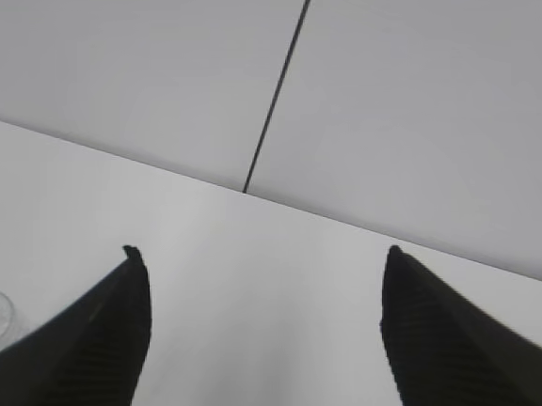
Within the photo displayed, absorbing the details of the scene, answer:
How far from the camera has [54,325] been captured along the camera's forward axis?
86 millimetres

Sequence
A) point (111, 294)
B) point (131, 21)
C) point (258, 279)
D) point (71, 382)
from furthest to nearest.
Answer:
1. point (258, 279)
2. point (131, 21)
3. point (111, 294)
4. point (71, 382)

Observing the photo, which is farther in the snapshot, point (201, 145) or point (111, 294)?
point (201, 145)

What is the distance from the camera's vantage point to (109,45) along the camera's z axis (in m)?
0.384

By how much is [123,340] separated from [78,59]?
362 millimetres

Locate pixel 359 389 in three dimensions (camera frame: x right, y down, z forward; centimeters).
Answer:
(7.4, 15.5, 39.2)

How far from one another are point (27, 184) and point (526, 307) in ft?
1.702

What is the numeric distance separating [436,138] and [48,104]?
360mm

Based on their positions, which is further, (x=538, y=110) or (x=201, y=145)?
(x=201, y=145)

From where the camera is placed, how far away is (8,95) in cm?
44.2

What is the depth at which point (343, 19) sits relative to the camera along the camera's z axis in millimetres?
335

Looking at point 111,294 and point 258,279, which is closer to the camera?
point 111,294

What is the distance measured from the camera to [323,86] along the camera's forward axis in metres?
0.379

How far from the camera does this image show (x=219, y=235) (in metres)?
0.461

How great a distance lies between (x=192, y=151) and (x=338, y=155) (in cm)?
14.3

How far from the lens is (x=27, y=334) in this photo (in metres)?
0.370

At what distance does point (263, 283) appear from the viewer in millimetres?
437

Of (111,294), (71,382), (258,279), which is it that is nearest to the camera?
(71,382)

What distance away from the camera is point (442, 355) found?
8.9 centimetres

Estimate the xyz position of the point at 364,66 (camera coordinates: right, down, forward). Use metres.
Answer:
(0.073, -0.108, 0.360)

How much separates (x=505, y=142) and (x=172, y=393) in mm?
340

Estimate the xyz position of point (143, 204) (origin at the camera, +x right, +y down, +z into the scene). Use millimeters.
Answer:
(-127, 1, 463)

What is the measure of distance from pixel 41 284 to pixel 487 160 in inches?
15.63
